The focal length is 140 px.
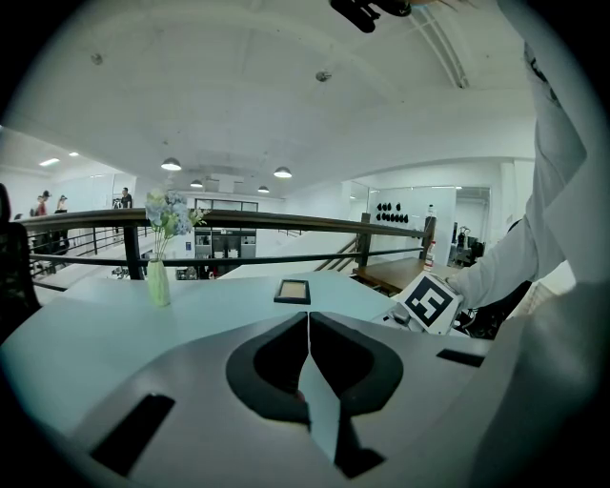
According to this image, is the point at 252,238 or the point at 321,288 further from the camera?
the point at 252,238

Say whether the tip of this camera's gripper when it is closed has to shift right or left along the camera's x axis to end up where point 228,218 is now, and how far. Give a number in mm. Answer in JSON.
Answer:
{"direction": "left", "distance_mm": 333}

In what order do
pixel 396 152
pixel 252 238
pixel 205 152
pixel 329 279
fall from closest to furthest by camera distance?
pixel 329 279, pixel 396 152, pixel 205 152, pixel 252 238

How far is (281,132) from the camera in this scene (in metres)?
3.27

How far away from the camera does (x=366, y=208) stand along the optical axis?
15.637 feet

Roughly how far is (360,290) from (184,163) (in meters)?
6.54

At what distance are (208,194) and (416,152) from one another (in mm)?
6843

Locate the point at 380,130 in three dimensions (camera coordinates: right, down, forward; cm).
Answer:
(166.8, -250.8, 249.8)

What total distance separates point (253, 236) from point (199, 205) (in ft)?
9.36

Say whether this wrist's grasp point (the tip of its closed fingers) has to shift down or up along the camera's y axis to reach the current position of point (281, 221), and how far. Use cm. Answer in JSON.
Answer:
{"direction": "up", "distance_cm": 15.5}

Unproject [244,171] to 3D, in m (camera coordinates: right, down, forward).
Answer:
(-2.444, -2.871, 5.158)

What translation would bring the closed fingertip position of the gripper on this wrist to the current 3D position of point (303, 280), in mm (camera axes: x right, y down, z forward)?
(-16, 98, 452)

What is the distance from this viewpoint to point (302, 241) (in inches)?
94.28

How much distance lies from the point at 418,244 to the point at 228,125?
19.603 feet

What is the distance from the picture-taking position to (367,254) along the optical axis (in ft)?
3.53

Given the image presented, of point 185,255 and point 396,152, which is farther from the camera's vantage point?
point 185,255

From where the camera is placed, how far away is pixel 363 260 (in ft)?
3.53

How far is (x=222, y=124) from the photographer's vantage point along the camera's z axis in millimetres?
2653

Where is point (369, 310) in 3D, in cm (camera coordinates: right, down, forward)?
(19.6, 20.9, 39.9)

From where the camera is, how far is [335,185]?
12.946 ft

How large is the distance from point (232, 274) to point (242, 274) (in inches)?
7.12

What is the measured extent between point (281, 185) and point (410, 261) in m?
5.53

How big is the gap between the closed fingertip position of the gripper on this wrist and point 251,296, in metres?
0.38

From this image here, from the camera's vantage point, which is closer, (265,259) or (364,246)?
(265,259)

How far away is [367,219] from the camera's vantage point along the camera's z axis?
3006mm

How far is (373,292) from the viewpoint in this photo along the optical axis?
1.714 feet

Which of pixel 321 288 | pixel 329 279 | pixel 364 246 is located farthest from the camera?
pixel 364 246
